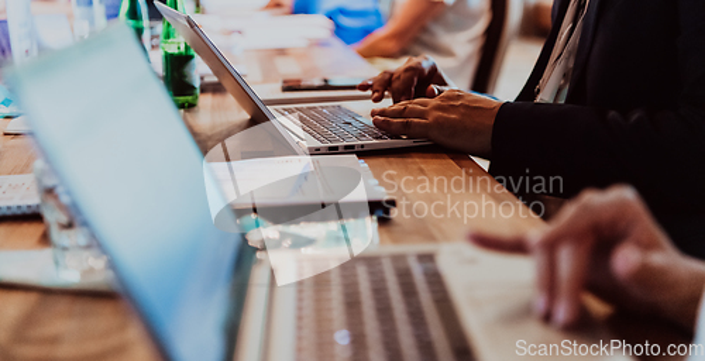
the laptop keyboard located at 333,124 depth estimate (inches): 40
